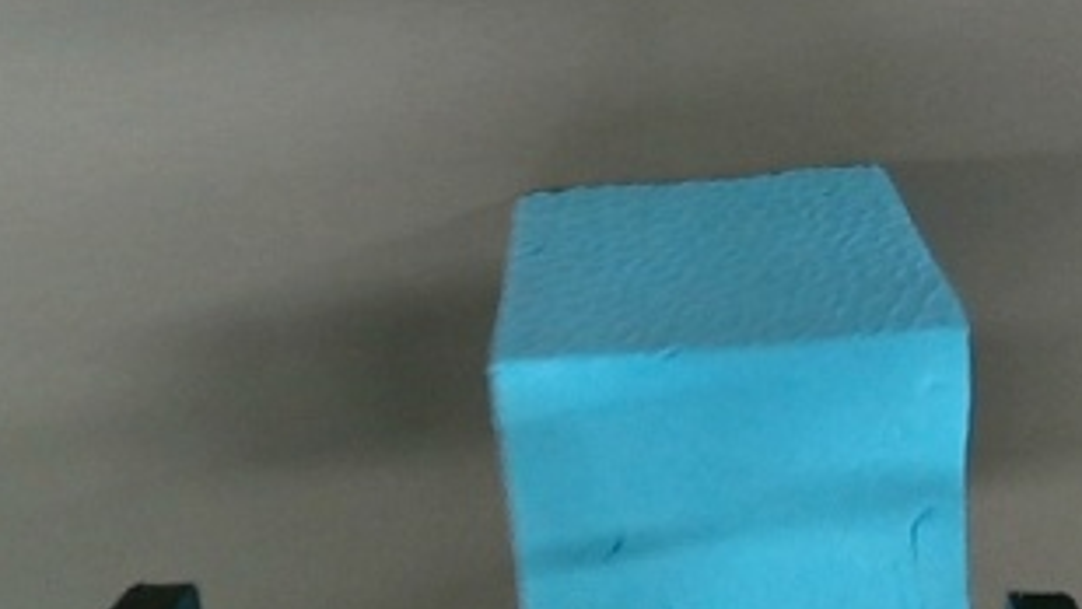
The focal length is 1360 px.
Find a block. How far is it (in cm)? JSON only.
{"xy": [733, 358], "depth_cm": 16.7}
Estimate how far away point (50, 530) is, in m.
0.233
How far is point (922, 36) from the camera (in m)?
0.220
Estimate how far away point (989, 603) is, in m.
0.252
